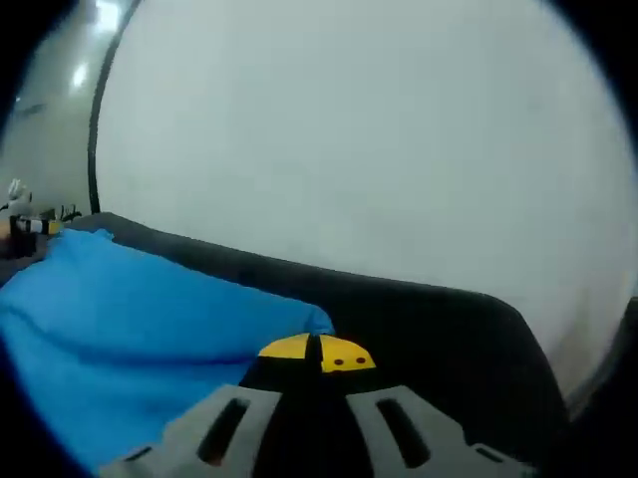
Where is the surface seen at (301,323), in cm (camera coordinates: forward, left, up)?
(12.0, 1.0, -5.1)

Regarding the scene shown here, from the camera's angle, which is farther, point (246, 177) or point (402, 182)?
point (246, 177)

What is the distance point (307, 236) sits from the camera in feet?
0.76

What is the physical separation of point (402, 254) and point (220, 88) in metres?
0.30

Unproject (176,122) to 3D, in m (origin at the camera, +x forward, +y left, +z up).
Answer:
(0.249, 0.229, 0.189)

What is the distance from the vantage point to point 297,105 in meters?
0.19

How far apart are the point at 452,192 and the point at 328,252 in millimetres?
143

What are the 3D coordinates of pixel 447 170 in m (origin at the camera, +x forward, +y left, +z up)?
(0.160, -0.119, 0.062)

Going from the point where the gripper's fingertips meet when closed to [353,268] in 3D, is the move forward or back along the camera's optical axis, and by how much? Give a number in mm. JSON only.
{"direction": "forward", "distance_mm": 97}

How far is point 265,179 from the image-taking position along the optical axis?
22.8cm

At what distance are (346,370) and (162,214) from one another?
41.1 cm

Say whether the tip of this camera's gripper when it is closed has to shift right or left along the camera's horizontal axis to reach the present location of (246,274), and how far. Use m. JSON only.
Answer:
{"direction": "left", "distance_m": 0.074}

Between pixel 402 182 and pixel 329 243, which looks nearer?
pixel 402 182

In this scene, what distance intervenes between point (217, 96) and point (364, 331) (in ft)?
1.02

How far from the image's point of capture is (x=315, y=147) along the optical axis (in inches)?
7.76

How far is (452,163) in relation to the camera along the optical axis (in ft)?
0.51

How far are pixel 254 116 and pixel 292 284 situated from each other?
190 millimetres

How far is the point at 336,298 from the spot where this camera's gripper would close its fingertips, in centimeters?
2.4

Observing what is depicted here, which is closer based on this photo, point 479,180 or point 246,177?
point 479,180

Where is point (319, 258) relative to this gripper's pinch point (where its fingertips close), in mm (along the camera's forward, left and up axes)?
(107, 9, 33)

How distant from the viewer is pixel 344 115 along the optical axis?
176 mm

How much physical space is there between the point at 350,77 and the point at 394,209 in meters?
0.14

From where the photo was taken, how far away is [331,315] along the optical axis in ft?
0.46

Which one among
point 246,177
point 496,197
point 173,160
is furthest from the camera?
point 173,160

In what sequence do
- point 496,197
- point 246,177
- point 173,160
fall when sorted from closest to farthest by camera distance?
point 496,197, point 246,177, point 173,160

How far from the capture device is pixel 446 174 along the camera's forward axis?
0.16 metres

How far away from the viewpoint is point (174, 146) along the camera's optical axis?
0.869 ft
